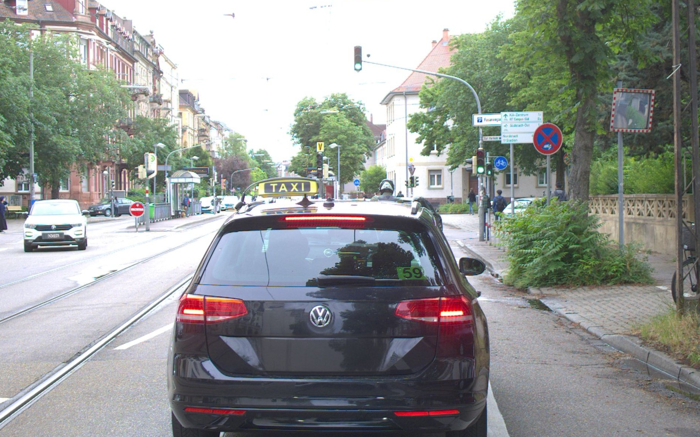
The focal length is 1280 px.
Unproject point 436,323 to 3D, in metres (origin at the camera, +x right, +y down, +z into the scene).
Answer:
(0.43, 0.52, 6.43)

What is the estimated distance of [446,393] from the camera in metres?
6.37

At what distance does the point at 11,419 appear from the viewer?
8.72m

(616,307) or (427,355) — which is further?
(616,307)

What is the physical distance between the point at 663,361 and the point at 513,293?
9.07 metres

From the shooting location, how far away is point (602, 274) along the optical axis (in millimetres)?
21266

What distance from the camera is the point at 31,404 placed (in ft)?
30.8

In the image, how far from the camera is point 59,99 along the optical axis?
73769 mm

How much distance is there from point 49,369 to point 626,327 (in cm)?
718

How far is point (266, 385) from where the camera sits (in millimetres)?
6326

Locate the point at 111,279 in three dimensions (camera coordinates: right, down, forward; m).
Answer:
(-4.39, 1.12, 23.58)

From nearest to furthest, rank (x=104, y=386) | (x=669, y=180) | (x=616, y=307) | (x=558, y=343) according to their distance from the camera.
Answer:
(x=104, y=386) → (x=558, y=343) → (x=616, y=307) → (x=669, y=180)

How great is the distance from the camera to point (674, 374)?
1172 centimetres

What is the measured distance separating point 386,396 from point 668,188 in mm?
25550

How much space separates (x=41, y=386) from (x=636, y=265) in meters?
13.2

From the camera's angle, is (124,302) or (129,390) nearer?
(129,390)

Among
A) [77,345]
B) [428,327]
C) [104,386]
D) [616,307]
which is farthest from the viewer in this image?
[616,307]

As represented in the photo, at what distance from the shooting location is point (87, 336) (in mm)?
13849

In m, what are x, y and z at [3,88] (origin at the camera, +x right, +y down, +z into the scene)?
(-17.77, -6.65, 65.66)

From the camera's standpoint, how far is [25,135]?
7448 centimetres

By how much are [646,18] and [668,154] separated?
6401 mm

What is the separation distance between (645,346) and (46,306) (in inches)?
342

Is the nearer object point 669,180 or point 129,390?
point 129,390
